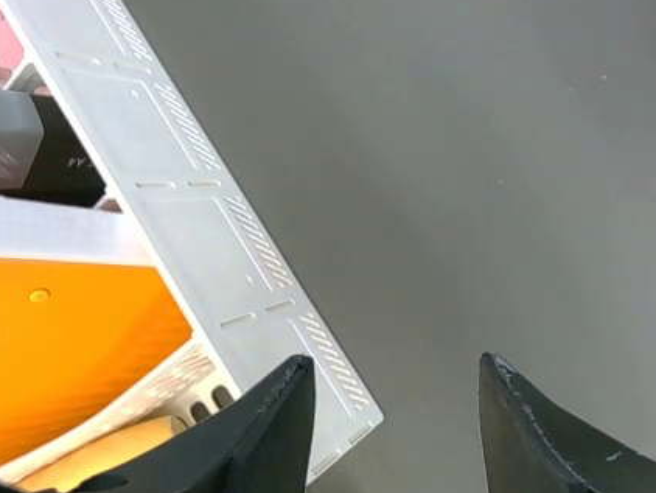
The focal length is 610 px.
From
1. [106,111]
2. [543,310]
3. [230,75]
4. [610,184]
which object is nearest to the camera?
[610,184]

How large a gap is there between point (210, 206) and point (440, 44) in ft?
0.482

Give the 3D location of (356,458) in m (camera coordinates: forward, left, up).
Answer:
(0.351, -0.017, -0.125)

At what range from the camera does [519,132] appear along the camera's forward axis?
28.5 cm

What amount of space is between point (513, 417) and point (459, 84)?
0.754 ft

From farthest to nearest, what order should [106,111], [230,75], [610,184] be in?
[230,75] → [106,111] → [610,184]

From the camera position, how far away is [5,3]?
0.316m

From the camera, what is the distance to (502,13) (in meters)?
0.284

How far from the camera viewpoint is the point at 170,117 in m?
0.362

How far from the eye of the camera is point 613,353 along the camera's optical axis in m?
0.273

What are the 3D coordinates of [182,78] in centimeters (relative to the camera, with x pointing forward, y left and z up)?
(38.1, 8.6, 10.0)

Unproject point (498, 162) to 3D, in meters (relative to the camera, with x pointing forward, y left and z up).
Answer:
(0.292, -0.083, 0.041)

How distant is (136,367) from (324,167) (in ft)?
0.541

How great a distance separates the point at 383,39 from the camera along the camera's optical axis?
316mm

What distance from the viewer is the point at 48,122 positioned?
0.316 m

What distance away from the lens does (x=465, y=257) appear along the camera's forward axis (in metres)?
0.305

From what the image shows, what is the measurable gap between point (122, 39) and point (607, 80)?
26.9cm

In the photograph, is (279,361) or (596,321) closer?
(596,321)

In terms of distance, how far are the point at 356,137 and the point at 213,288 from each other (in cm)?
10.9

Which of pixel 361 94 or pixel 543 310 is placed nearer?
pixel 543 310

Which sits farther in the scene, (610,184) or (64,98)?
(64,98)

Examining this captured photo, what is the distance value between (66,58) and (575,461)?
1.056 ft

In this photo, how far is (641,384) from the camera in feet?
0.880
